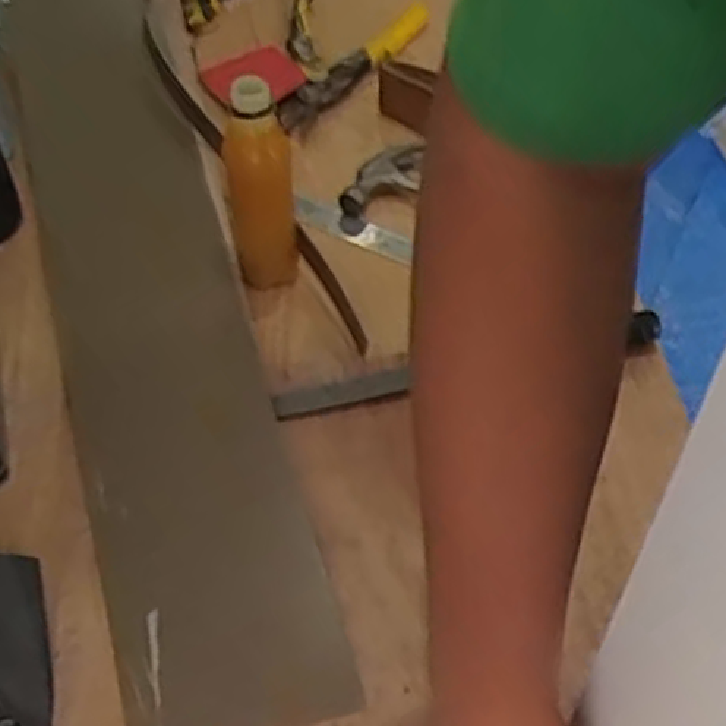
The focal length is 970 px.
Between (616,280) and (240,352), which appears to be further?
(240,352)

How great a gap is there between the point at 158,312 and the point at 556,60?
0.587 meters

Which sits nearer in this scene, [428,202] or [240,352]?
[428,202]

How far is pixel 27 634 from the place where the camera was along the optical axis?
599 millimetres

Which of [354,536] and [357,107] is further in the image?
[357,107]

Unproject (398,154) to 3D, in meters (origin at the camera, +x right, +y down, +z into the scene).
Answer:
(0.032, -0.178, 0.880)

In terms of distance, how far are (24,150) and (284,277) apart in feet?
0.923

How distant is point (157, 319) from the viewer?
2.697ft

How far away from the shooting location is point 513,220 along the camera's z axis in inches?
13.53

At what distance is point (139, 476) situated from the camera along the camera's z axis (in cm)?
68.8

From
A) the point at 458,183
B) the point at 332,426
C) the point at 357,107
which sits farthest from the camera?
the point at 357,107

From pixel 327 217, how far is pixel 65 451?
307mm

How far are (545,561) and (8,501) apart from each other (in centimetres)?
43.7

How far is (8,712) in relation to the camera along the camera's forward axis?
1.815 ft

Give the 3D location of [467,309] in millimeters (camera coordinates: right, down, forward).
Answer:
(38, -19, 360)

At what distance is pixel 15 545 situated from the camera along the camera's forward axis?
2.146 ft

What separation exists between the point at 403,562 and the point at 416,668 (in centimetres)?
7.3

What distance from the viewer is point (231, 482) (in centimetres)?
69.3

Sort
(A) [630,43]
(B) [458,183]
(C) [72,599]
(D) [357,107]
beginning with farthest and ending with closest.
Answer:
1. (D) [357,107]
2. (C) [72,599]
3. (B) [458,183]
4. (A) [630,43]

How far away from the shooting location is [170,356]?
757 mm

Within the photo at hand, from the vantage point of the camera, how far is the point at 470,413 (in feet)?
1.221

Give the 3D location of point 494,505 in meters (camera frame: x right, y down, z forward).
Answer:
(0.052, 0.057, 0.380)

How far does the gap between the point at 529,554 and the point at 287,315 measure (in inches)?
17.59
